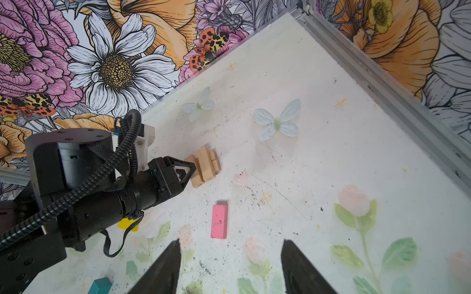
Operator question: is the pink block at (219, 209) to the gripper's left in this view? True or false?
true
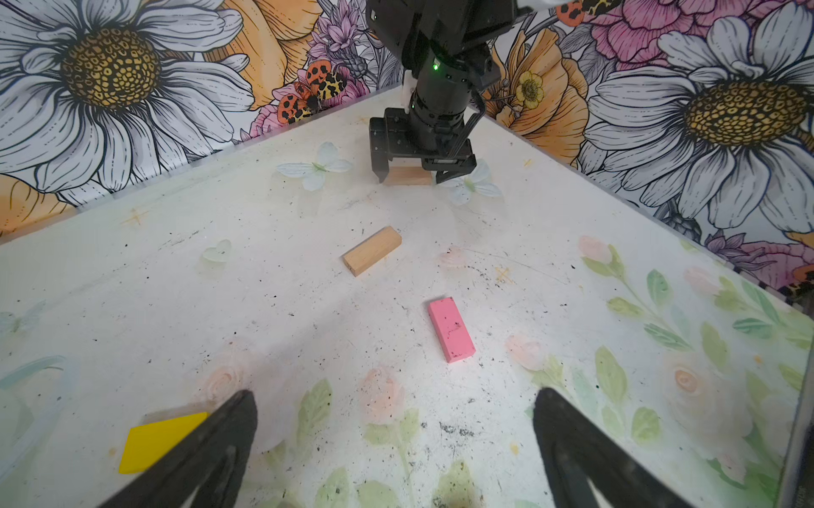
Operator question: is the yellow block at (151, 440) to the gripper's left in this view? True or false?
true
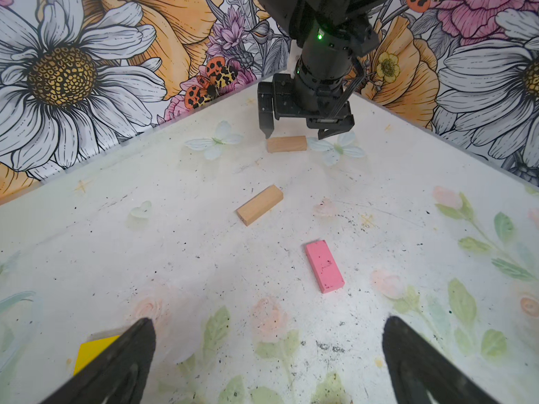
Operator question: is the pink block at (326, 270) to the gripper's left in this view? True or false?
false
